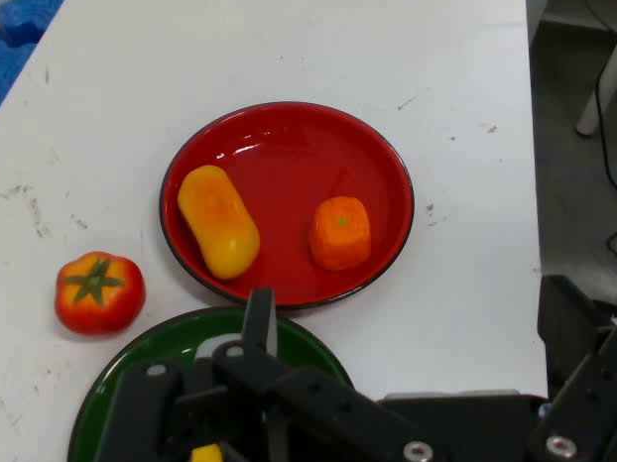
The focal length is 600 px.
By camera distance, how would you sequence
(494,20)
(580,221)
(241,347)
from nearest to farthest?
(241,347) → (494,20) → (580,221)

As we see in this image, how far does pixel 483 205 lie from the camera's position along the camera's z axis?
0.61 m

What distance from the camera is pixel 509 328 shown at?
53.8 cm

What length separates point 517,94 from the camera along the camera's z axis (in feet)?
2.30

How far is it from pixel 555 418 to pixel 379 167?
51.9cm

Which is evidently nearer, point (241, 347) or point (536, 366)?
point (241, 347)

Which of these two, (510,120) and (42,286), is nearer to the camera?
(42,286)

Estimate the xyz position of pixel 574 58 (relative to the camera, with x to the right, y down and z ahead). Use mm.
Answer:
(754, -489, 1716)

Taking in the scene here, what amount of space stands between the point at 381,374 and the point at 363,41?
42.8cm

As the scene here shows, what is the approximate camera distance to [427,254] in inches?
22.75

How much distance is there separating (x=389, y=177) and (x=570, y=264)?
87.0cm

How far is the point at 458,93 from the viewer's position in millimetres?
699

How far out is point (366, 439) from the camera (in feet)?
0.32

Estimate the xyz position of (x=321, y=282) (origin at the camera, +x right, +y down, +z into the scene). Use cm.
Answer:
(1.2, 4.7, 55.3)

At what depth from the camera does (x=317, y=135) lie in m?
0.64

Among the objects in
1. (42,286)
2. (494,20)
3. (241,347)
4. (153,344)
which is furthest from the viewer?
(494,20)

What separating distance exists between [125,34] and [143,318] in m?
0.39

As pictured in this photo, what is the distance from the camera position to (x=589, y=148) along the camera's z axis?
1.52 m

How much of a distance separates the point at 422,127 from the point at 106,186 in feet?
1.12

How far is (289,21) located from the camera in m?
0.76

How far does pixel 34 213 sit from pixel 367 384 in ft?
1.18

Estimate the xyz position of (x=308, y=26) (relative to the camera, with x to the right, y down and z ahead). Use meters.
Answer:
(-0.001, -0.259, 0.759)

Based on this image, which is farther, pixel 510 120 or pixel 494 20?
pixel 494 20
